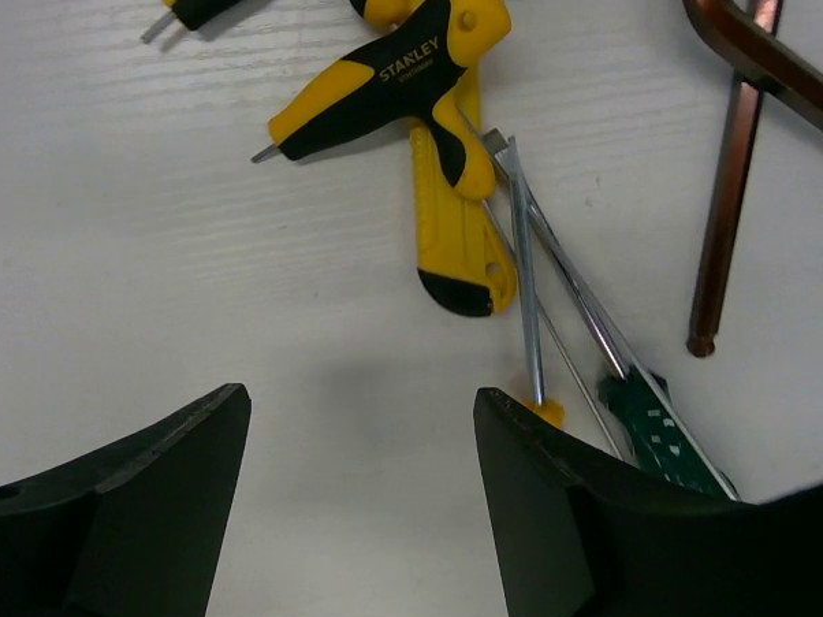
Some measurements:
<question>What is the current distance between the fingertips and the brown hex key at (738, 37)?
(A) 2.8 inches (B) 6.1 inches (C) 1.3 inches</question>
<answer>B</answer>
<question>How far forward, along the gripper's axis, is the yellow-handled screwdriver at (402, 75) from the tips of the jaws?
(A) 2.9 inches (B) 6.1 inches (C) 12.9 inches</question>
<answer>A</answer>
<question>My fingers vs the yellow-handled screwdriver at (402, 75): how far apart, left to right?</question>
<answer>0.5 inches to the right.</answer>
